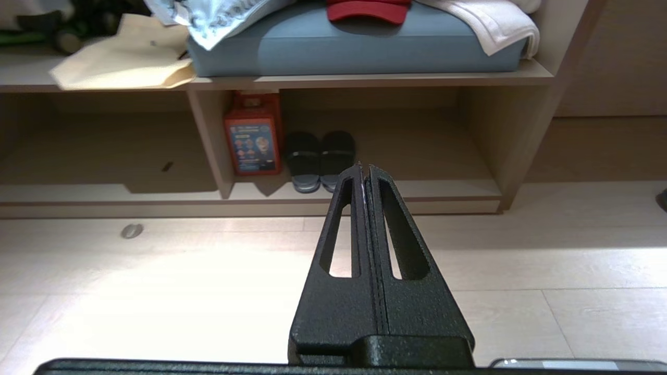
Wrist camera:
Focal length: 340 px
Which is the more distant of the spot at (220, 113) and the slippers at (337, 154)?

the slippers at (337, 154)

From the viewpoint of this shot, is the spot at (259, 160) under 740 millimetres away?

no

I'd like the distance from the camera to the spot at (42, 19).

792 millimetres or so.

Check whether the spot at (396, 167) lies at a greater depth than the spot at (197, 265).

yes

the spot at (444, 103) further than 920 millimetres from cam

yes

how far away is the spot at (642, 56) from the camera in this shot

Around 1212 millimetres.

